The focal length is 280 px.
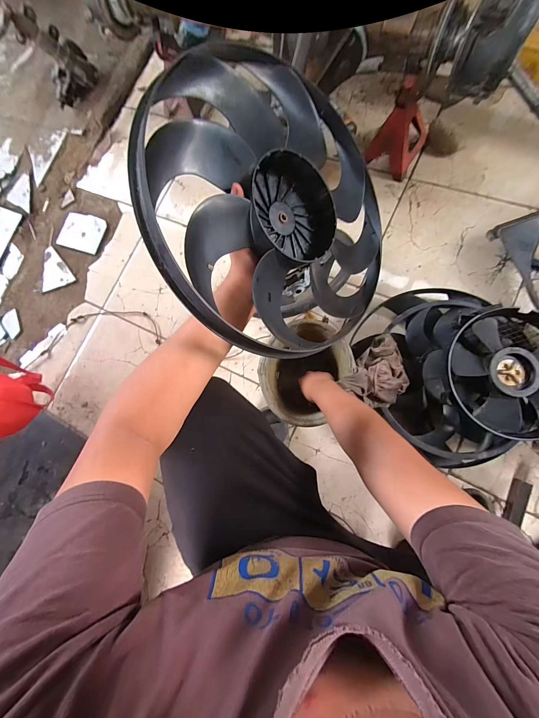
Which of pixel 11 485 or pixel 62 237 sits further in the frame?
pixel 62 237

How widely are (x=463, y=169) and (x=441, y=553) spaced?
1.035m

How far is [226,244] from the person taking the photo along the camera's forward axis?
1.083 feet

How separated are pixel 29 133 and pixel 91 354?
37.03 inches

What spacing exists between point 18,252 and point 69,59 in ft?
2.296

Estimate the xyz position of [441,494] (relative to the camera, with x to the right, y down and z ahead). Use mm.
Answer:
(204, 160, 338)

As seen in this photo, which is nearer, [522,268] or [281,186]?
[281,186]

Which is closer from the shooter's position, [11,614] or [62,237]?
[11,614]

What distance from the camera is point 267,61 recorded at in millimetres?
349

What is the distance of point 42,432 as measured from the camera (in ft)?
3.069

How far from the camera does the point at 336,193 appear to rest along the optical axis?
0.437 metres

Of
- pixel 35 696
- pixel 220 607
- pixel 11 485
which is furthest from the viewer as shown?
pixel 11 485

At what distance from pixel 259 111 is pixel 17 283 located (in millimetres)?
1207

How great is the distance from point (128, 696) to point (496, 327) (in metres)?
0.852

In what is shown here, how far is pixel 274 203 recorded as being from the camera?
384 millimetres

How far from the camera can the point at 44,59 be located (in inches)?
44.91

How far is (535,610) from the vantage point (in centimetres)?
20.8

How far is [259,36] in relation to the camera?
105.0cm

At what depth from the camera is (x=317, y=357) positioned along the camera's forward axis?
2.553ft

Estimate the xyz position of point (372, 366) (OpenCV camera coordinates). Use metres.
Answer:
(0.254, 0.018, 0.699)

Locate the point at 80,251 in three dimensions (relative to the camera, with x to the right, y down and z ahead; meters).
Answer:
(-0.689, -0.393, 1.041)

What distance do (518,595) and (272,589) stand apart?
0.646ft

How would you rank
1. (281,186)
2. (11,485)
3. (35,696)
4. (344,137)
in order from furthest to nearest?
(11,485) > (344,137) > (281,186) > (35,696)
